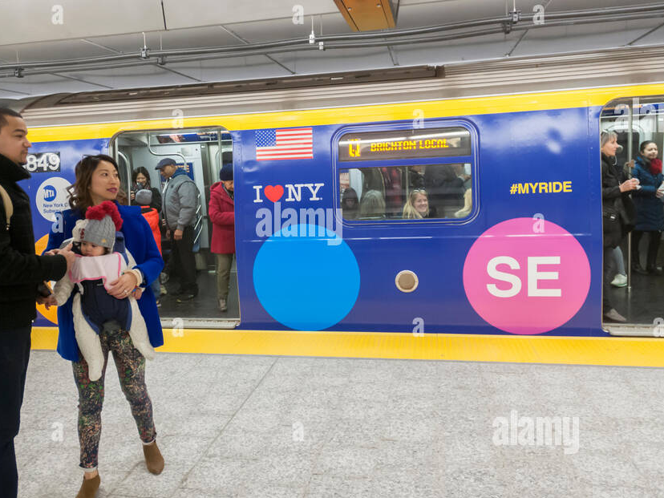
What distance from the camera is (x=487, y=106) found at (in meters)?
4.74

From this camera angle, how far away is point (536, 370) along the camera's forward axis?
14.8 ft

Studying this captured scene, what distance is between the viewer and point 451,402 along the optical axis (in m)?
3.98

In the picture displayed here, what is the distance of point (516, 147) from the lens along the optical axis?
4709mm

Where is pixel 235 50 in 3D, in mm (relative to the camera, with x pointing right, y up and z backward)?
(-927, 1891, -5498)

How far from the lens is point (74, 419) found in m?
3.77

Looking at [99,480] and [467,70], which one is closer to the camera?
[99,480]

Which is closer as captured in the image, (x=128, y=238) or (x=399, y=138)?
(x=128, y=238)

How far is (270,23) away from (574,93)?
3.13 m

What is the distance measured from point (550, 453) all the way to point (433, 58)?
6118 millimetres

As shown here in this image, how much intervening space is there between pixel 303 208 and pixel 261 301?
0.91 m

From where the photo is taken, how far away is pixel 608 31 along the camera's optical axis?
23.4 ft

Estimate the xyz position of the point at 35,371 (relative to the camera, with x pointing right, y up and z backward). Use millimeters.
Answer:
(-2545, -1053, -4799)

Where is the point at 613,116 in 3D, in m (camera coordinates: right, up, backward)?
(3.61, 1.70, -7.70)

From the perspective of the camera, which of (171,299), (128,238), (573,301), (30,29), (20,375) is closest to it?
(20,375)

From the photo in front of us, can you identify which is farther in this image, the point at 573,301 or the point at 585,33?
the point at 585,33

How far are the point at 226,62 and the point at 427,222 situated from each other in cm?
475

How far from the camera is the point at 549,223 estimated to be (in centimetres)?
466

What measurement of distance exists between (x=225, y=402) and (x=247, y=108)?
2.54 metres

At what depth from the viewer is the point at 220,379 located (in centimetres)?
450

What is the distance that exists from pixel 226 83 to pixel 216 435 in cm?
309

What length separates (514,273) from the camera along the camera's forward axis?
4.72 metres

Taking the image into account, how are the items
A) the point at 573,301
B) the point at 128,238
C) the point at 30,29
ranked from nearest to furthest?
the point at 128,238, the point at 573,301, the point at 30,29
